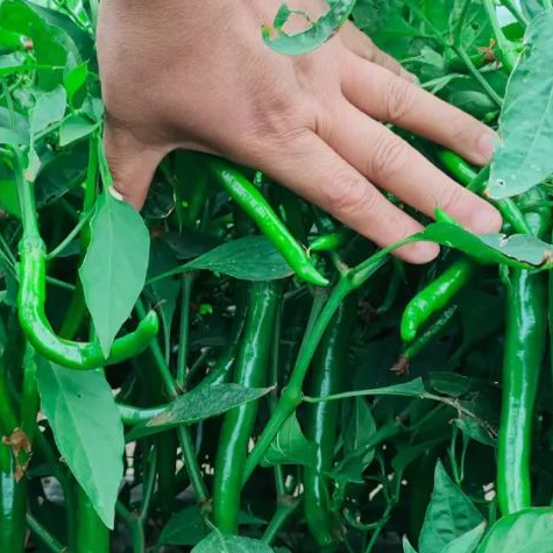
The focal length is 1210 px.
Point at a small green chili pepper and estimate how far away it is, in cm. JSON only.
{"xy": [267, 221], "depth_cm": 52.1}
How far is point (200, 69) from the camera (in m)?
0.52
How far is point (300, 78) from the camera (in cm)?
53.6
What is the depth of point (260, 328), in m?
0.56
